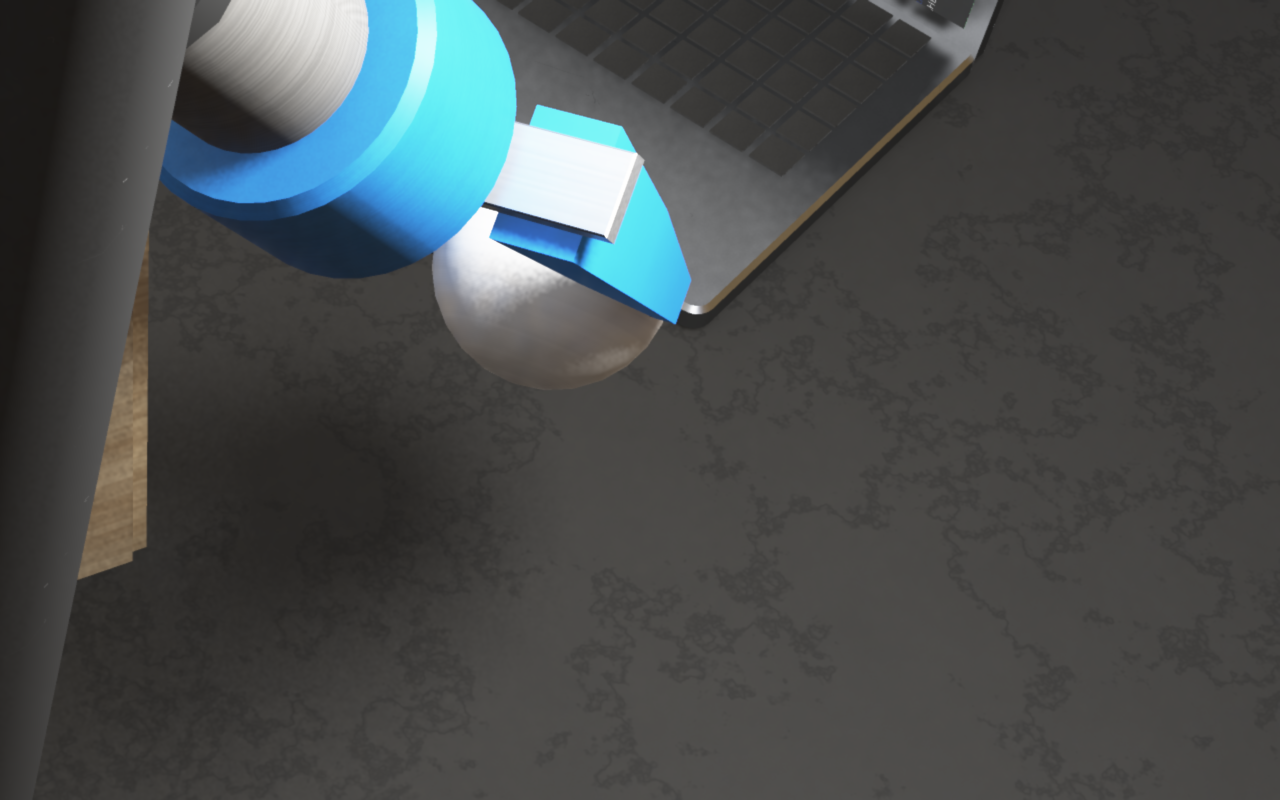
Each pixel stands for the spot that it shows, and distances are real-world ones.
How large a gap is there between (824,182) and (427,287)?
0.535ft

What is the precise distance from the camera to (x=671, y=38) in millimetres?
1044

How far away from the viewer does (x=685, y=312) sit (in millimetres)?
955

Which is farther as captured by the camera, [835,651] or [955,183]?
[955,183]

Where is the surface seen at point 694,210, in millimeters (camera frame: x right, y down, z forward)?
(21, -72, 985)

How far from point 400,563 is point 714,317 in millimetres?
165

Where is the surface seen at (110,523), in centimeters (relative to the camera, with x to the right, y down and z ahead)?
(-17.0, 4.0, 83.7)

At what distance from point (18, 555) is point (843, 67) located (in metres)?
0.671

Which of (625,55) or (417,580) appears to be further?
(625,55)

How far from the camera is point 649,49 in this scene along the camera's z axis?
1038 millimetres

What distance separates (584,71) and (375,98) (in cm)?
48.4

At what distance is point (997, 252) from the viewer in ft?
3.322

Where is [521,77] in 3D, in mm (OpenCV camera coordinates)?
(-46, -126, 1018)

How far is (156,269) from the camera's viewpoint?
3.091 feet

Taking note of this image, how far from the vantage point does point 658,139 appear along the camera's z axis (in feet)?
3.305

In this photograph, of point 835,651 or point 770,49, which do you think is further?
point 770,49

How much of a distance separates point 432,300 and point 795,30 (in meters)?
0.210

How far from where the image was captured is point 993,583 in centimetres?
90.7

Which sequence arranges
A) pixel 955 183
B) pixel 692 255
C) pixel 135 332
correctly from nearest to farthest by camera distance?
pixel 135 332
pixel 692 255
pixel 955 183

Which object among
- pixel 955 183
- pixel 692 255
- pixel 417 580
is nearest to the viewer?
pixel 417 580

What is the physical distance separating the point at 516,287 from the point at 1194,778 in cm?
32.4

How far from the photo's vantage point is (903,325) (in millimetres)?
980

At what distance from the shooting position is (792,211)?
99.3 centimetres
